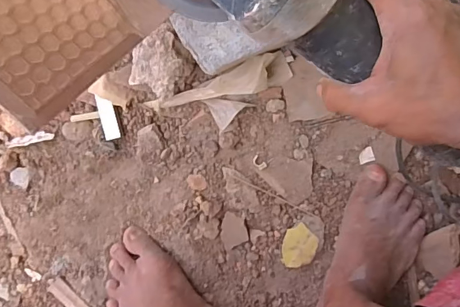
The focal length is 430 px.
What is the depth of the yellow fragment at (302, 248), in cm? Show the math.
Endpoints: (301, 222), (300, 268)
Real span: about 5.7 cm
Apparent span = sqrt((301 - 300)^2 + (268 - 222)^2) = 46 px
Distance = focal length * real span / apparent span = 430 * 5.7 / 46 = 53.3 cm
